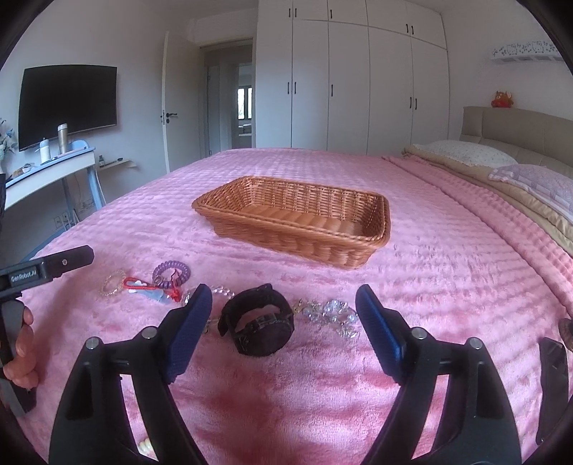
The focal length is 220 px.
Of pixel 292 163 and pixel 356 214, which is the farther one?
pixel 292 163

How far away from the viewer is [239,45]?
88.14 inches

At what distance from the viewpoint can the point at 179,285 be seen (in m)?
0.236

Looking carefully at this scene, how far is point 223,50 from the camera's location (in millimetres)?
2379

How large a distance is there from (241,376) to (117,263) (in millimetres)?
254

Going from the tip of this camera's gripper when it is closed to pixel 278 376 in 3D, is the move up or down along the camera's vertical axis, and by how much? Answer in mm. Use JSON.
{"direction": "down", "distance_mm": 77}

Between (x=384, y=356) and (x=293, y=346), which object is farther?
(x=293, y=346)

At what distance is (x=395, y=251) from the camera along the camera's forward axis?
314 mm

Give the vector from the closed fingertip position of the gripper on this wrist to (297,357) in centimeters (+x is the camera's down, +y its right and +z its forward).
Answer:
(6.9, 0.9, 3.6)

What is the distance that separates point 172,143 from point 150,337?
2553 mm

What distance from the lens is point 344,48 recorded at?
5.011ft

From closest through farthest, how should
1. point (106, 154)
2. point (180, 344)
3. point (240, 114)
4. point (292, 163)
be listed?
point (180, 344)
point (292, 163)
point (106, 154)
point (240, 114)

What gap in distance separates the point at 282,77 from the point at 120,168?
1.707 metres

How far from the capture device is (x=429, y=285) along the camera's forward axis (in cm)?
23.7

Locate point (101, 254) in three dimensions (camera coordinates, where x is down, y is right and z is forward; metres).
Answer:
(0.037, -0.310, 0.275)

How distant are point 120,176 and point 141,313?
192.8 cm

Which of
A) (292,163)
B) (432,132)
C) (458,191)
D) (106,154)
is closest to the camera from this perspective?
(458,191)

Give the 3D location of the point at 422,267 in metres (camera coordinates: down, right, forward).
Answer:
(0.051, 0.197, 0.273)

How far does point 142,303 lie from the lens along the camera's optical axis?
7.88 inches

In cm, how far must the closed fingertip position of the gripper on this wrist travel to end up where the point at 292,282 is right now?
12.4

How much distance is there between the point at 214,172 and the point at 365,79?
1865mm

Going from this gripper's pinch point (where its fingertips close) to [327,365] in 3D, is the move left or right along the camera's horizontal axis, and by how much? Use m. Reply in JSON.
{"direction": "right", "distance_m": 0.034}

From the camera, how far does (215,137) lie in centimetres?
367.5

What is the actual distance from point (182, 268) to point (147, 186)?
55.0cm

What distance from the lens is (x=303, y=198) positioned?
419 millimetres

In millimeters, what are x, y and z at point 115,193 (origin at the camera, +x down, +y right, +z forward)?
(-337, -1464, 1469)

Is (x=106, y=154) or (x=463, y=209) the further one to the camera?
(x=106, y=154)
